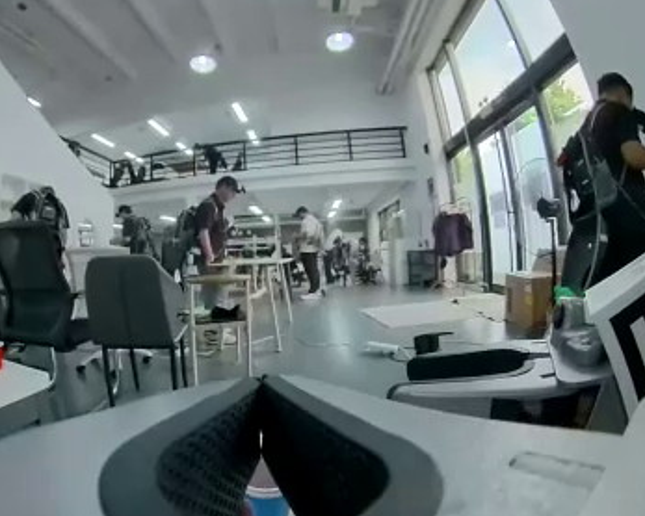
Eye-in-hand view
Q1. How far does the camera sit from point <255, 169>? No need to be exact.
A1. The depth is 562 cm.

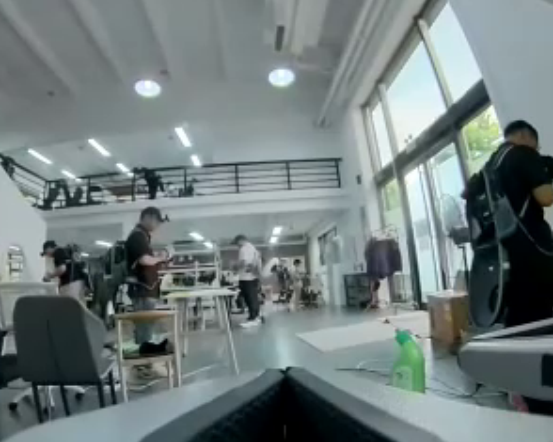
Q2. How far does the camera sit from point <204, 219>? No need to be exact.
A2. The depth is 623 cm.

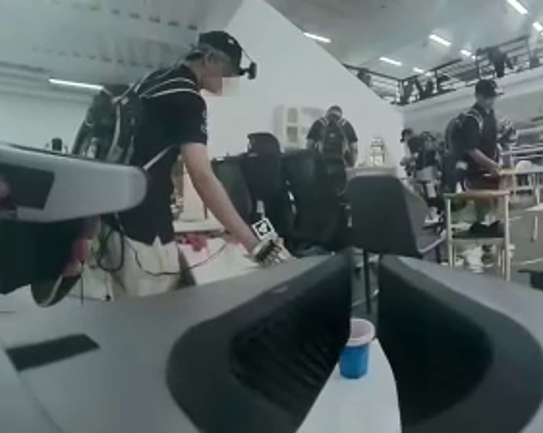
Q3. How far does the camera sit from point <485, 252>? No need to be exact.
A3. The depth is 207 cm.

